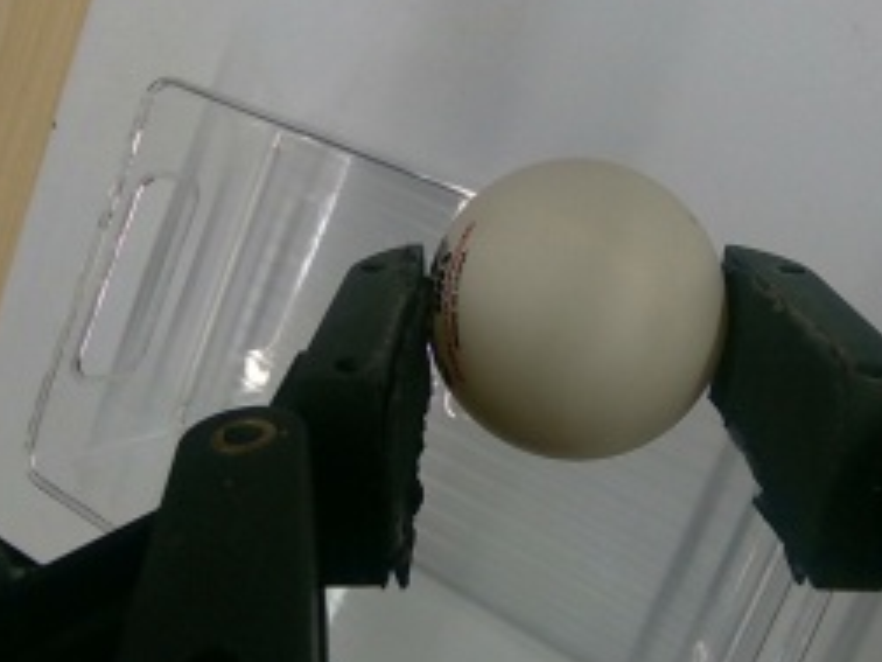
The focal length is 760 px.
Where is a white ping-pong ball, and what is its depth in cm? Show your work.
Location: (579, 313)
Opposite edges: (435, 309), (722, 309)
Apparent size = 722 - 435 = 287 px
Actual size ≈ 3.2 cm
Distance from the camera = focal length · actual size / apparent size = 760 · 3.2 / 287 = 8.5 cm
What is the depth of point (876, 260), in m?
0.265
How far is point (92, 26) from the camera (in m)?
0.367
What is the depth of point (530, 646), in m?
0.301
